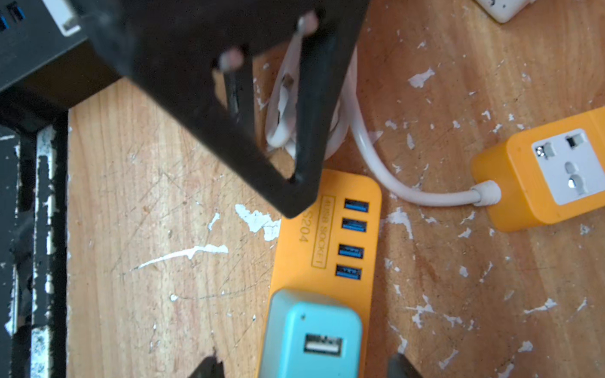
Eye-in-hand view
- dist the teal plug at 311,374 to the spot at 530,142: 0.16 meters
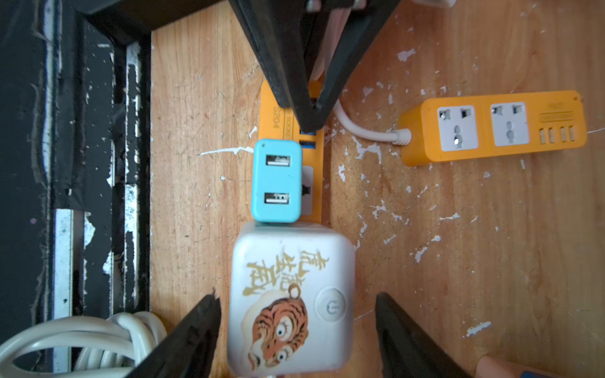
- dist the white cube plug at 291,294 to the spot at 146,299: 0.15 meters
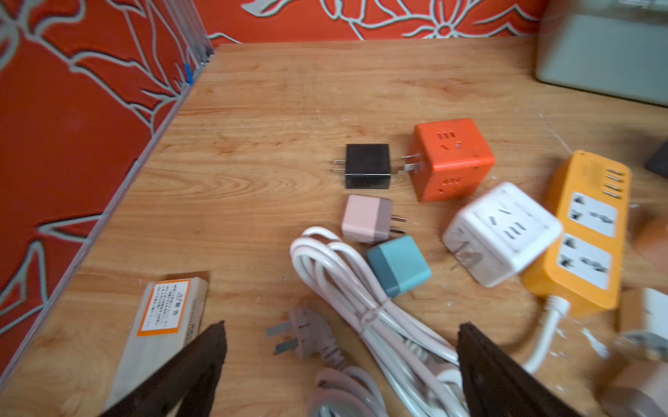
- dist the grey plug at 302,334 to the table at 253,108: 0.32 meters
